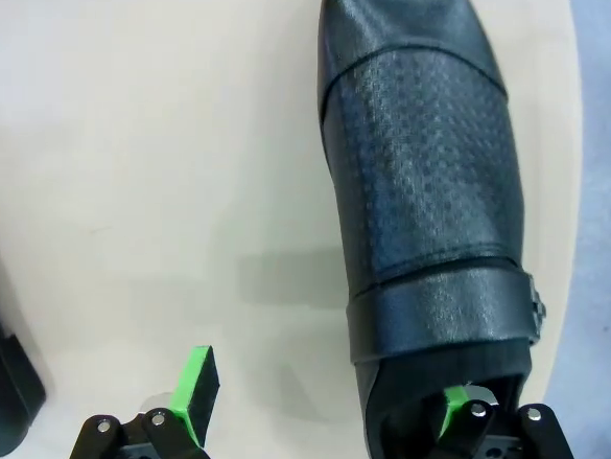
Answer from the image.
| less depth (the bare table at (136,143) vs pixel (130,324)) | The bare table at (136,143). |
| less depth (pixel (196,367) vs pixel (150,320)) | Pixel (196,367). |
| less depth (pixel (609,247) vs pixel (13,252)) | Pixel (13,252). |
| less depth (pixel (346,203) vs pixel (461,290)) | Pixel (461,290). |
